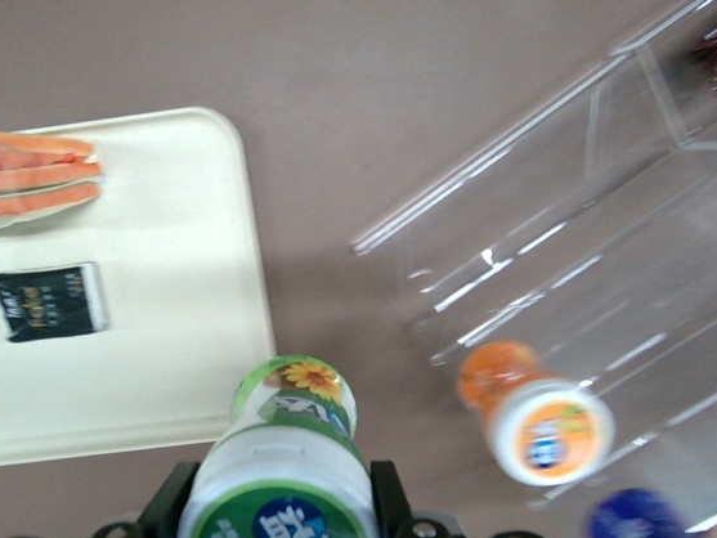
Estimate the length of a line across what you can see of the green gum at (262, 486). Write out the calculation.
Physical span ≈ 4.7 cm
Edge pixels: (192, 486), (371, 486)
Span in pixels = 371 - 192 = 179 px
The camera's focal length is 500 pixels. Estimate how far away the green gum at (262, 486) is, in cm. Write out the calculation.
Depth = focal length * physical span / span in pixels = 500 * 4.7 / 179 = 13.1 cm
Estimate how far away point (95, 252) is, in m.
0.394
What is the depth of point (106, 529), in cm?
10.5
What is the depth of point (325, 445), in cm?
13.7
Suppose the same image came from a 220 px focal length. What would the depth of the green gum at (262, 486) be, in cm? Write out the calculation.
Depth = focal length * physical span / span in pixels = 220 * 4.7 / 179 = 5.8 cm
